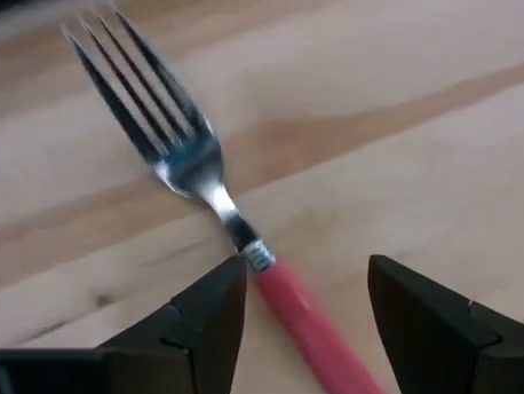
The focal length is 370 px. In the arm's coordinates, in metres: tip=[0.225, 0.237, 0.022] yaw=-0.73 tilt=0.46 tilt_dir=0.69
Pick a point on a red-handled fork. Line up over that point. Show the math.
Red-handled fork: pixel (299, 314)
Spot straight below the gripper: (298, 266)
Offset right in the image ≈ -0.001 m
Offset up in the image ≈ -0.017 m
Image right, in the arm's axes = (cos(yaw), sin(yaw)) = (cos(-0.73), sin(-0.73)) = (0.745, -0.667)
Image up, in the arm's axes = (-sin(yaw), cos(yaw)) = (0.667, 0.745)
Move = offset right · image right + offset up · image up = -0.001 · (0.745, -0.667) + (-0.017) · (0.667, 0.745) = (-0.012, -0.012) m
New position = tip + move = (0.225, 0.237) + (-0.012, -0.012) = (0.213, 0.225) m
Distance to move = √((-0.012)² + (-0.012)²) = 0.017 m
Lined up already (within 0.02 m)? 0.017 < 0.02, so yes
